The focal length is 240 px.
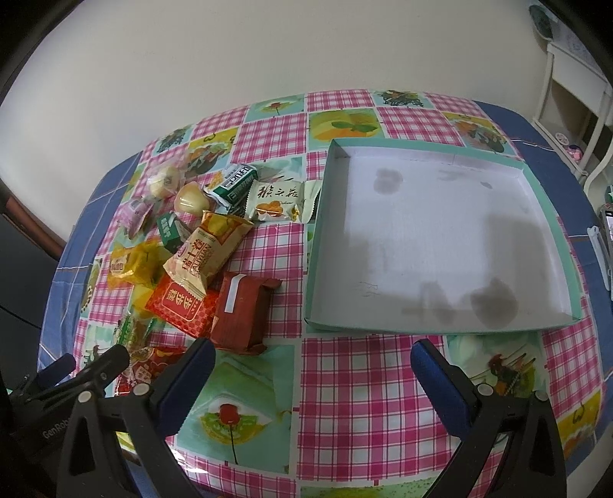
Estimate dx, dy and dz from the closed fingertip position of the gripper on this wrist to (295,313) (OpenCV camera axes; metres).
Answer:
(-0.015, 0.003, 0.080)

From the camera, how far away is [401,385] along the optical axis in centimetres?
16.2

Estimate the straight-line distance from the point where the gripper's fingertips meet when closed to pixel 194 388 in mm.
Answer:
70

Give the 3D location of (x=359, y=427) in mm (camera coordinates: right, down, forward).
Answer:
(37, 122, 151)

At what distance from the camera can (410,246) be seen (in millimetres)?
215

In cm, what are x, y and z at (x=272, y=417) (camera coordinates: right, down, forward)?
(-3.1, 12.1, 16.5)

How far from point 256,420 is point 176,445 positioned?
0.10 metres

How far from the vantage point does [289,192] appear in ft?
0.82

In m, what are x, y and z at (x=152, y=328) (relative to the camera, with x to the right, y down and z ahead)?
(-0.186, 0.069, 0.226)

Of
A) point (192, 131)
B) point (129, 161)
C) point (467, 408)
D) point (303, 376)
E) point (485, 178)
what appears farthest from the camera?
point (129, 161)

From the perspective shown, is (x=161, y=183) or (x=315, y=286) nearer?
(x=315, y=286)

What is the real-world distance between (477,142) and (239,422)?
483 mm

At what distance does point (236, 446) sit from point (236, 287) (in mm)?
143

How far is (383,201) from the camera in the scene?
0.24 metres

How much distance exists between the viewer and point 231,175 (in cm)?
27.9

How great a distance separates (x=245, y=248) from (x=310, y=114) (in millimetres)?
277

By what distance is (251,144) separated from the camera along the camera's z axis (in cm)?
33.9

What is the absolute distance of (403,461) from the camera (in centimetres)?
12.8

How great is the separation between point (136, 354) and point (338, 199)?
26.8 cm

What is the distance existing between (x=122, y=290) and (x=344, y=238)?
318 millimetres

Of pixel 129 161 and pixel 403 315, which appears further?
pixel 129 161

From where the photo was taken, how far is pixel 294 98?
38.0 centimetres

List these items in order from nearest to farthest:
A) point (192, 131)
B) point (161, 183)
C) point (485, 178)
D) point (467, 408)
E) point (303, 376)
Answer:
1. point (467, 408)
2. point (303, 376)
3. point (485, 178)
4. point (161, 183)
5. point (192, 131)

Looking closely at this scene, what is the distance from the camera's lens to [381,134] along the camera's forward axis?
0.978 ft

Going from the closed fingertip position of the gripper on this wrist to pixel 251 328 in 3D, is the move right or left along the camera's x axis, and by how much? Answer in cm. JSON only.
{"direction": "left", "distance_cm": 4.9}

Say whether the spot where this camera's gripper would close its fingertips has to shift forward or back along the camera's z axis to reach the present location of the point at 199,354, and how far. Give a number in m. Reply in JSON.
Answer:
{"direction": "back", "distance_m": 0.041}

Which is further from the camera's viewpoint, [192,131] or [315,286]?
[192,131]
